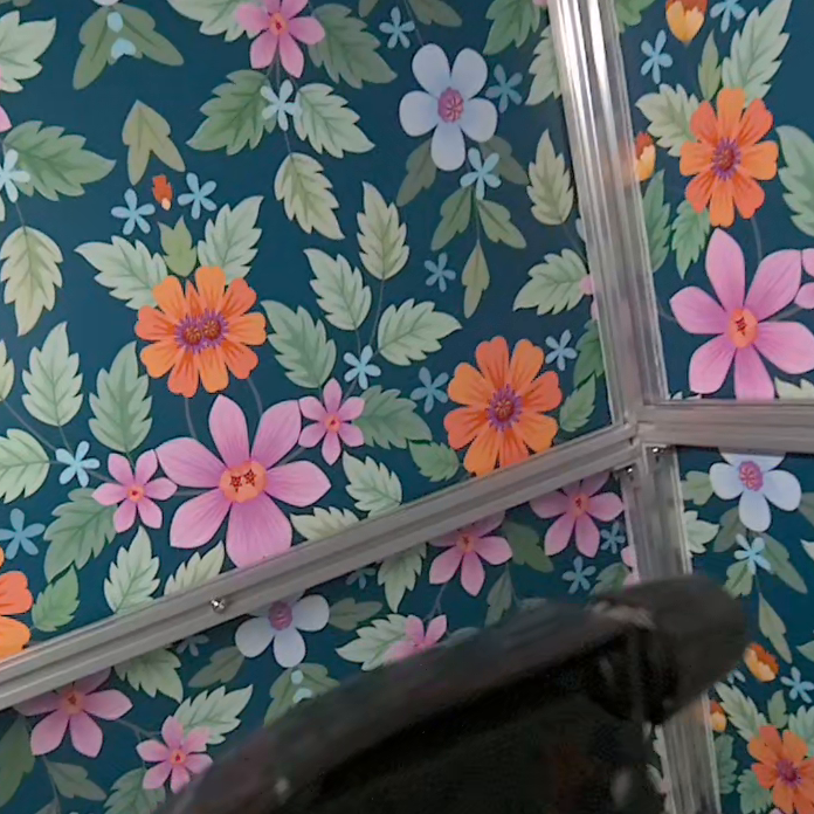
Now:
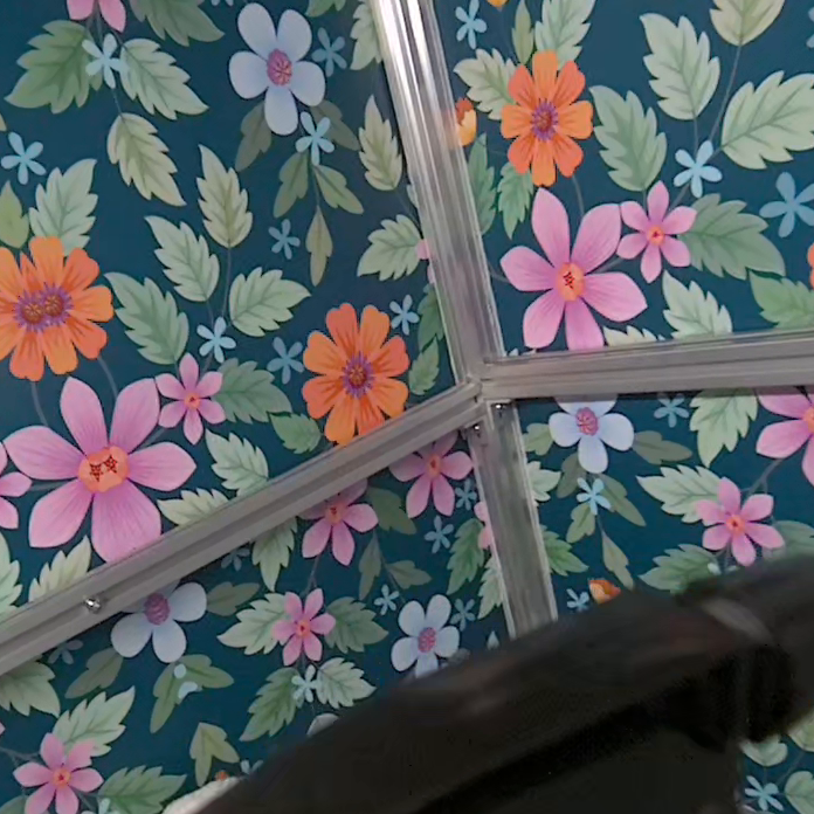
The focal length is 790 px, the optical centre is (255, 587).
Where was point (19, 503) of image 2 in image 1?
[164, 506]
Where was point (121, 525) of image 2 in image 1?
[253, 534]
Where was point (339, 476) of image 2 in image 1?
[474, 507]
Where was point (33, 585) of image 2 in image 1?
[169, 580]
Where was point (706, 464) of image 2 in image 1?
out of view
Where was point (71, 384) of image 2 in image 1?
[221, 401]
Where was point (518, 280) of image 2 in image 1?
[687, 321]
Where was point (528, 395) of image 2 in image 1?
[688, 442]
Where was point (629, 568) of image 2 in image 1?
[787, 637]
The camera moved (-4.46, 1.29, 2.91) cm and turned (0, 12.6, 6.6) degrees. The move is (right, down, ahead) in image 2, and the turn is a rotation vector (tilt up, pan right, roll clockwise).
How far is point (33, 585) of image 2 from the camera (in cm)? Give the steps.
Same point in image 1: (169, 580)
Lens distortion: small
With the camera's turn undone = (169, 580) rotated by (0, -12.6, -6.6) degrees = (-14, 600)
Shift in x = -14 - 33 = -47 px
Pixels from centre = -14 - 255 = -269 px
Depth = (focal length × move right - pixels from centre × move ahead) / shift = (790 × (-4.46) - (-269) × 2.91) / (-47) = (-3523.4 - (-782.79)) / (-47) = -2740.61 / (-47) = 58.3 cm
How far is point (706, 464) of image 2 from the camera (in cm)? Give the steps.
Same point in image 1: out of view, so can't triangulate
Depth by eye ≈ 63.0 cm
